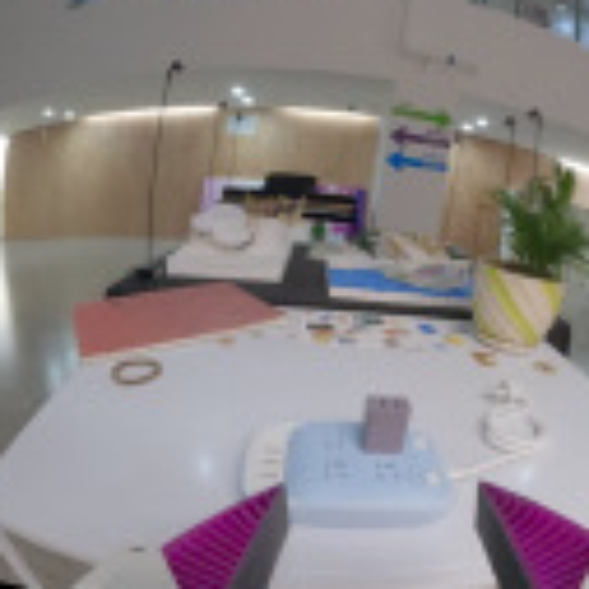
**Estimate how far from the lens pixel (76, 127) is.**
222.8 in

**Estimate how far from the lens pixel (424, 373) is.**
22.5 in

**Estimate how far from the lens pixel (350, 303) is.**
37.3 in

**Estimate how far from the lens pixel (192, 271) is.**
44.3 in

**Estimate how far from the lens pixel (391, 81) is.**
134.6 in

